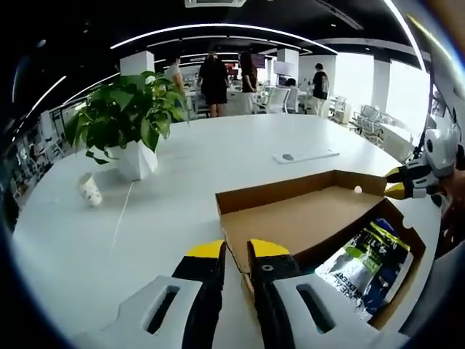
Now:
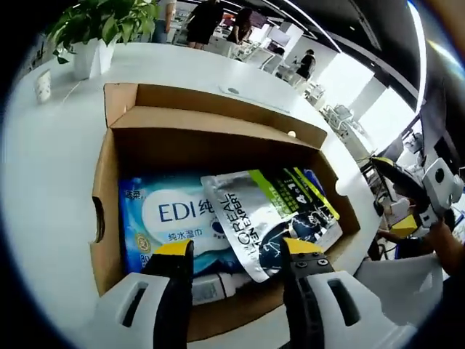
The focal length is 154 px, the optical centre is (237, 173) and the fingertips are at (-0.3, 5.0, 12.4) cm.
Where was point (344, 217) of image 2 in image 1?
[413, 245]
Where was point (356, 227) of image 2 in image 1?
[423, 248]
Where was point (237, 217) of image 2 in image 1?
[346, 287]
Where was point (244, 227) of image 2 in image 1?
[351, 291]
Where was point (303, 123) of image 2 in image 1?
[363, 175]
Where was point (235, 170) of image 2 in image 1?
[334, 251]
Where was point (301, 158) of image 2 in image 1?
[373, 214]
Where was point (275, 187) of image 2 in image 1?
[364, 251]
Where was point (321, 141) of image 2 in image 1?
[383, 188]
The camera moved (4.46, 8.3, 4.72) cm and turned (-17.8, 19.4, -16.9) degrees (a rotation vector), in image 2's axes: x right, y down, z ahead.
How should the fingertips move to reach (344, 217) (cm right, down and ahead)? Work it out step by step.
Match in image 1: (413, 245)
Lens distortion: too large to triangulate
Estimated depth ~ 19.2 cm
Right of the camera ~ 16.8 cm
Down from the camera ~ 7.0 cm
Offset = (right, down, depth) - fingertips = (16.8, 7.0, 19.2) - (-0.3, 5.0, 12.4) = (17.1, 2.0, 6.8) cm
Is that point where the fingertips would close? no
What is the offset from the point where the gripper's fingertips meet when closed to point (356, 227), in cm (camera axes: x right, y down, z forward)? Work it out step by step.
Match in image 1: (423, 248)
Lens distortion: too large to triangulate
Estimated depth ~ 17.2 cm
Right of the camera ~ 18.1 cm
Down from the camera ~ 8.4 cm
Offset = (right, down, depth) - fingertips = (18.1, 8.4, 17.2) - (-0.3, 5.0, 12.4) = (18.4, 3.4, 4.8) cm
Is that point where the fingertips would close? no
